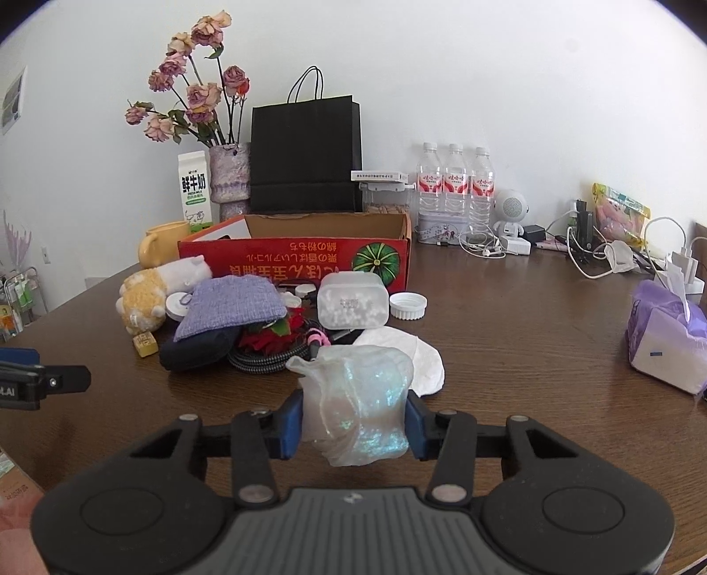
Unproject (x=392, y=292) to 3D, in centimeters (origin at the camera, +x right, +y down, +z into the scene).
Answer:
(4.8, -3.4, 40.8)

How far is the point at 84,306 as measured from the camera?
400 mm

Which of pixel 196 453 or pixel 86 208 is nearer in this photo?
pixel 196 453

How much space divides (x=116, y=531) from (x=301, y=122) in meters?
0.765

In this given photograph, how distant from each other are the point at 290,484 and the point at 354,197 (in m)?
0.629

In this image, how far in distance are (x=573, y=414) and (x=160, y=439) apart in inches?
10.00

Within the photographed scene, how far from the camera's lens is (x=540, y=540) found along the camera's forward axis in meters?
0.038

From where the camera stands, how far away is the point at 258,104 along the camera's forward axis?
2.332 ft

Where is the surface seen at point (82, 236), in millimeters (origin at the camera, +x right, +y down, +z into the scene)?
(-1141, -348, 993)

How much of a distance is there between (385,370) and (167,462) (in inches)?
3.65

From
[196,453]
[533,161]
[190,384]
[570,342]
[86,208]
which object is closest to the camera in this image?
[196,453]

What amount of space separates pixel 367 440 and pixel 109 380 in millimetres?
259

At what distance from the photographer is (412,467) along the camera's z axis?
17.4 centimetres

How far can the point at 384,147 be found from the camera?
720 millimetres

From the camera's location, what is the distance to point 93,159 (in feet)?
2.756

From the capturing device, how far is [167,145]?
0.792 metres

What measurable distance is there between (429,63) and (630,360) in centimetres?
75.7

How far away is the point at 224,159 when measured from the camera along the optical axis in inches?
26.47

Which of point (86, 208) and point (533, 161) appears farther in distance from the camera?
point (86, 208)

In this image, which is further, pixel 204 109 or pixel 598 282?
pixel 204 109

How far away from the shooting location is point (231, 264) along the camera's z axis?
1.374ft

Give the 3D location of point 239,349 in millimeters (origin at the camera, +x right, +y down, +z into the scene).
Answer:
(-100, 26, 272)

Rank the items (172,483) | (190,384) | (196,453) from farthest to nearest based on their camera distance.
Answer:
(190,384)
(196,453)
(172,483)
